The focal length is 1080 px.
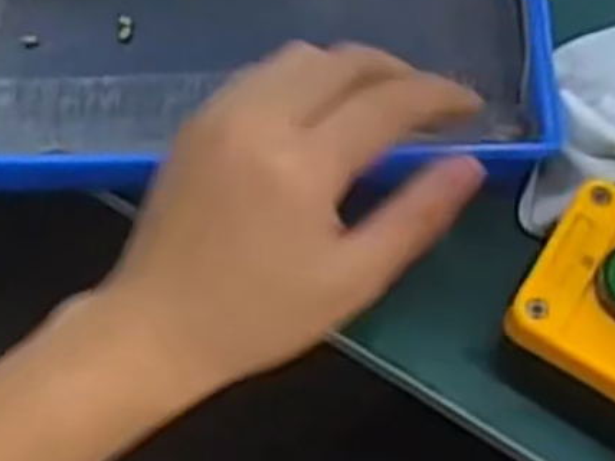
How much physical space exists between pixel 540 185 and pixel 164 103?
16.6 centimetres

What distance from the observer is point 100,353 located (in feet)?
1.21

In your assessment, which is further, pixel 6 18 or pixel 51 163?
pixel 6 18

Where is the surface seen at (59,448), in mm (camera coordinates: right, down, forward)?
(-85, 75, 374)

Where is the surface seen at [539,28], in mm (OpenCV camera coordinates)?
(97, -85, 454)

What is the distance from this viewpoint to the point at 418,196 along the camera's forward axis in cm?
37.5

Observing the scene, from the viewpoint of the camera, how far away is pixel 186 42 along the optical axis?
1.608 ft

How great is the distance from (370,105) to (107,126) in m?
0.16

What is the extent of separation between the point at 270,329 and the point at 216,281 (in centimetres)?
2.7

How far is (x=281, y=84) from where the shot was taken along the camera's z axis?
0.37 meters

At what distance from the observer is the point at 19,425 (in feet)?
1.21

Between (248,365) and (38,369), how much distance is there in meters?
0.07

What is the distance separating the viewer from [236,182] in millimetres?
351

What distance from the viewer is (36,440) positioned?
0.37 metres

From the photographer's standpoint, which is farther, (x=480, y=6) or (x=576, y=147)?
(x=480, y=6)

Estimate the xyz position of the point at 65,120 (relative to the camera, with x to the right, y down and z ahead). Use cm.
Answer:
(-10.8, -4.9, 47.9)

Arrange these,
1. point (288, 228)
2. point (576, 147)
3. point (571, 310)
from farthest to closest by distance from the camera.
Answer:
1. point (576, 147)
2. point (571, 310)
3. point (288, 228)

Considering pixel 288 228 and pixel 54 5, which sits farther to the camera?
pixel 54 5

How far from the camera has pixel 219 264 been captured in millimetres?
351

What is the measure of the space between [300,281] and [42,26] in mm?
211

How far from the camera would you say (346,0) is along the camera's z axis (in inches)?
19.67

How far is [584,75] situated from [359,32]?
0.334 ft

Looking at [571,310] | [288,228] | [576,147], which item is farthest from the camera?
[576,147]
